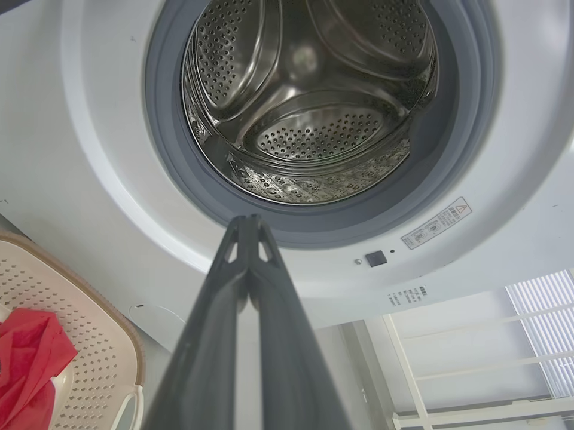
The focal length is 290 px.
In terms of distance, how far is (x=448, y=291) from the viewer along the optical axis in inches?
16.06

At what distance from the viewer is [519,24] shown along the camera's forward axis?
9.72 inches

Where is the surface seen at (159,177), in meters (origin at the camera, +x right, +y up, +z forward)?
(-0.161, 0.048, 0.360)

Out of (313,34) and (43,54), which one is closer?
(43,54)

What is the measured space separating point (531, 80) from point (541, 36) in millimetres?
35

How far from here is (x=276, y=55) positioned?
60.7 centimetres

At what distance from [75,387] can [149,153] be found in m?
0.380

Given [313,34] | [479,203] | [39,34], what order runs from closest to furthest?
[39,34] → [479,203] → [313,34]

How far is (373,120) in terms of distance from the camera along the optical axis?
69.6cm

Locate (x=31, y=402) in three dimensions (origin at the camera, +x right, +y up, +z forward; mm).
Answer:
(-295, -219, 307)

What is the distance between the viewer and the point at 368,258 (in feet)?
1.351

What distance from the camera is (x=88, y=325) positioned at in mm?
396

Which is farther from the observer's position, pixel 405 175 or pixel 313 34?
pixel 313 34

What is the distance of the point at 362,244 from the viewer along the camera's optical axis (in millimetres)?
401

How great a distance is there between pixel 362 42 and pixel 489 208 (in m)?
0.410

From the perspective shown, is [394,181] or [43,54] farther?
[394,181]

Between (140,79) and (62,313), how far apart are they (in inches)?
13.49

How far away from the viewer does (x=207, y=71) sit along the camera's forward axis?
2.101 ft

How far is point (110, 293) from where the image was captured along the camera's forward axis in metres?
0.486

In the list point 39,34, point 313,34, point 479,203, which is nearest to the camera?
point 39,34

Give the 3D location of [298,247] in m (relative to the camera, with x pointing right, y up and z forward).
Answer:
(0.014, -0.045, 0.408)

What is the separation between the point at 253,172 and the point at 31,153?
45.4 centimetres

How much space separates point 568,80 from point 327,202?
0.883 ft
